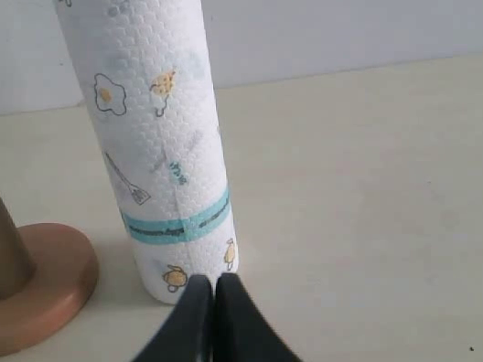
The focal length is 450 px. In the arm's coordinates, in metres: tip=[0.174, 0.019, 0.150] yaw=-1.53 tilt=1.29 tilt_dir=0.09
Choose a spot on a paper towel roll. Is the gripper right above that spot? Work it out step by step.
Paper towel roll: at (136, 40)
Where the gripper would land: below the image
Error right in the image ~ -0.038 m
Error up in the image ~ 0.157 m
Image right, in the arm's axes = (cos(yaw), sin(yaw)) = (cos(-1.53), sin(-1.53)) = (0.041, -0.999)
Image up, in the arm's axes = (-sin(yaw), cos(yaw)) = (0.999, 0.041)
Move = error right * image right + error up * image up = -0.038 * (0.041, -0.999) + 0.157 * (0.999, 0.041) = (0.155, 0.044) m
Goal = tip + move = (0.174, 0.019) + (0.155, 0.044) = (0.329, 0.063) m
Distance to move = sqrt(0.155**2 + 0.044**2) = 0.161 m
Lined up (within 0.02 m)? 0.161 >= 0.02, so no
